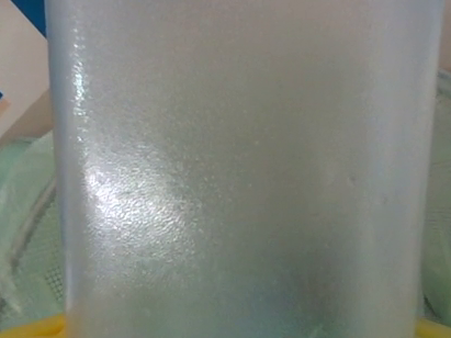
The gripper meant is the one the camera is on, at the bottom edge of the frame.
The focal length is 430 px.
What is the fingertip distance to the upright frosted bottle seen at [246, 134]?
55 mm
